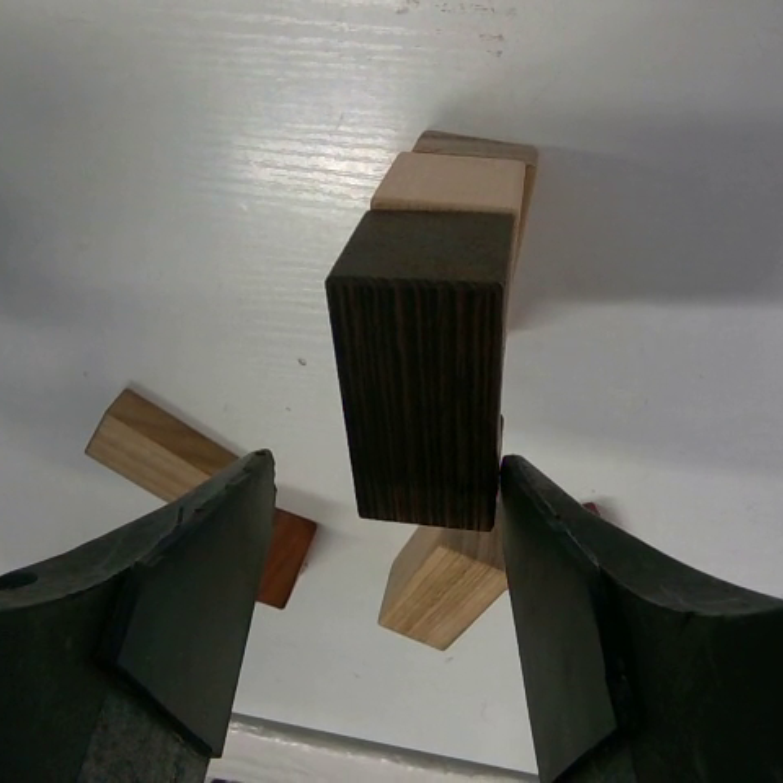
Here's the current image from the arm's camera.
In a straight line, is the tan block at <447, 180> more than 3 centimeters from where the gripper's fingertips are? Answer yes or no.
Yes.
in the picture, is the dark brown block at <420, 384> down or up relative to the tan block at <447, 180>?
down
